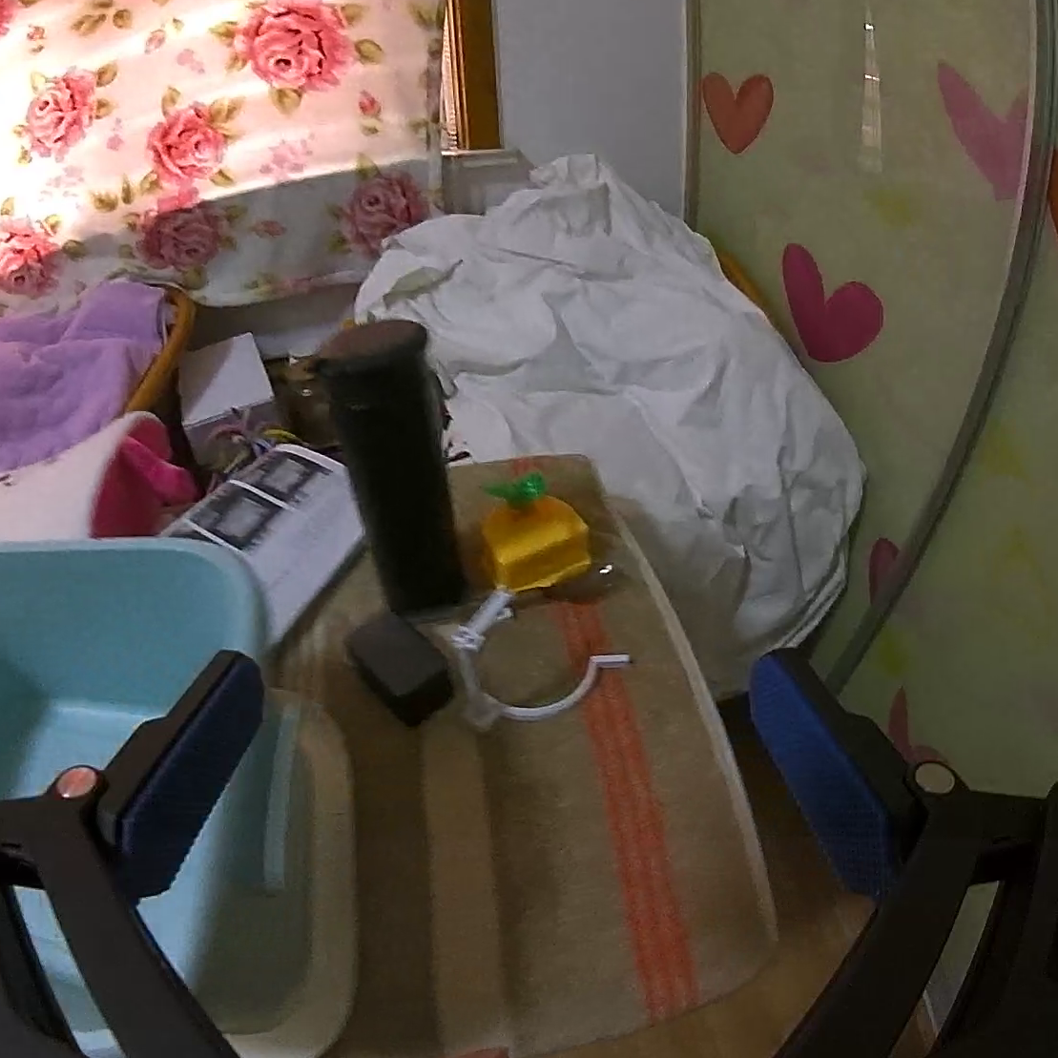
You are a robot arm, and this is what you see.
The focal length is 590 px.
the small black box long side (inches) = 2.9
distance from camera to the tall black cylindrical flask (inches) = 13.9
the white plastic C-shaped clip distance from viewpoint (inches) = 14.6
